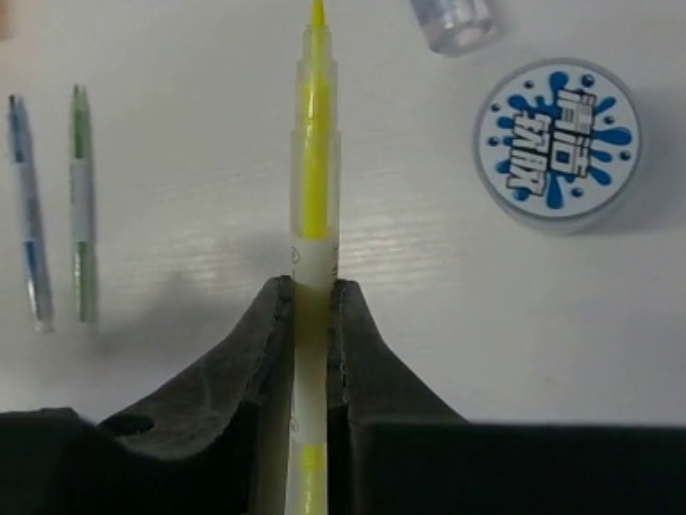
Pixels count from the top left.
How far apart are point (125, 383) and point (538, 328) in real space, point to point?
Approximately 22.5 centimeters
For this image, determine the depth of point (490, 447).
Approximately 3.4 centimeters
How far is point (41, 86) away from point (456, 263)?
Approximately 27.1 centimeters
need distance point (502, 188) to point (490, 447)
Approximately 24.1 centimeters
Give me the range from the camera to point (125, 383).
Approximately 39.4 centimeters
